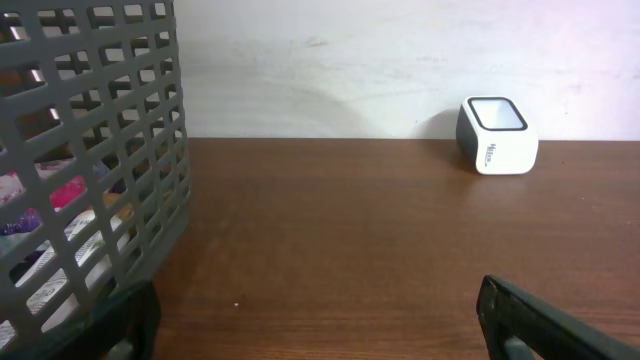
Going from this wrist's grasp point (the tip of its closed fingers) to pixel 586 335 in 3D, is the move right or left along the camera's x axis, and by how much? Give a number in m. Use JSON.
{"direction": "right", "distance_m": 0.054}

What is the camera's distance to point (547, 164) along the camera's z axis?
0.52 metres

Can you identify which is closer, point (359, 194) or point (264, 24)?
point (359, 194)

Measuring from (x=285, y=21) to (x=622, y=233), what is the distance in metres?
0.55

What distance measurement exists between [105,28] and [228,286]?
0.761ft

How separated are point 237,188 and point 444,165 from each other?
327mm

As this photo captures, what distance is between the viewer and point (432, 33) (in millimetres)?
530

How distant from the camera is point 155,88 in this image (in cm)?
26.5

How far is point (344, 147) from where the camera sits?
58.7cm

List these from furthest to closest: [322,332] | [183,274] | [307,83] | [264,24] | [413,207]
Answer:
[307,83] → [264,24] → [413,207] → [183,274] → [322,332]

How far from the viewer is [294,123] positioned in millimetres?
624

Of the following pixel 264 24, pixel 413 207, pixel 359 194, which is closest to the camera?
pixel 413 207

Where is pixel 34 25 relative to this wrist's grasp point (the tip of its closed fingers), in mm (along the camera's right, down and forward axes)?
(-133, -106, 56)

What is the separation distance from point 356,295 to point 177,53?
0.903ft

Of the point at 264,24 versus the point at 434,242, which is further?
the point at 264,24

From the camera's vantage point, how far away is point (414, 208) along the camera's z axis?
1.391 feet

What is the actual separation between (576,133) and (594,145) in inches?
1.42

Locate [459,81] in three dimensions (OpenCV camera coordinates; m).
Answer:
(0.243, -0.174, 0.565)

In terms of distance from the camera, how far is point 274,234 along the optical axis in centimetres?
38.1

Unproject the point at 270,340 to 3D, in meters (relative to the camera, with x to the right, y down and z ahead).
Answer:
(-0.041, 0.131, 0.264)

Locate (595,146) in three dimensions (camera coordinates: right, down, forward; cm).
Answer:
(49.4, -6.1, 57.6)

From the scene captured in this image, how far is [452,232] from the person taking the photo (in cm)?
38.1

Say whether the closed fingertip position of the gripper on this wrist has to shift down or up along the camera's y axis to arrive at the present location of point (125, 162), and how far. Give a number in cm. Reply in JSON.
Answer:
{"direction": "up", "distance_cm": 4.7}

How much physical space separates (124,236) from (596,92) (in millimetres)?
734

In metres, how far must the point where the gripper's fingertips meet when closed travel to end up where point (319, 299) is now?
0.22

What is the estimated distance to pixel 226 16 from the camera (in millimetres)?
537

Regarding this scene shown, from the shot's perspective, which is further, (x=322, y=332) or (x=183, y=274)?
(x=183, y=274)
